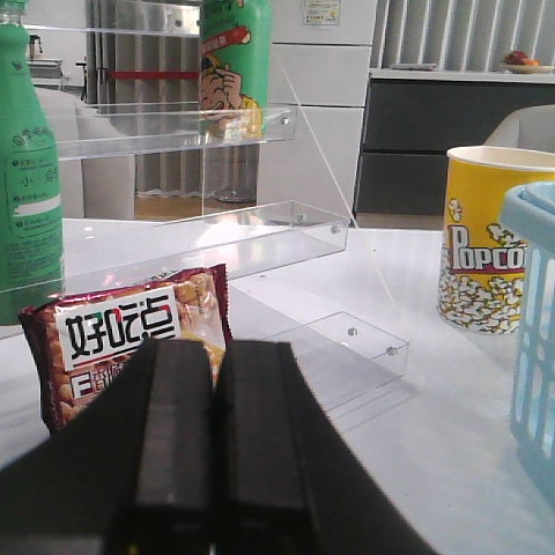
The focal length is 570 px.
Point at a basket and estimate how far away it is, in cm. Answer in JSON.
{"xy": [552, 337], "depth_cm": 35.3}
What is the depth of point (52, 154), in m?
0.35
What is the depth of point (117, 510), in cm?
6.4
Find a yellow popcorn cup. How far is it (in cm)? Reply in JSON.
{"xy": [494, 244], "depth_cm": 55.4}
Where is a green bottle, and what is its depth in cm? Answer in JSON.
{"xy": [1, 175], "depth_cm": 33.2}
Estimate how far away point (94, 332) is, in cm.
33.8
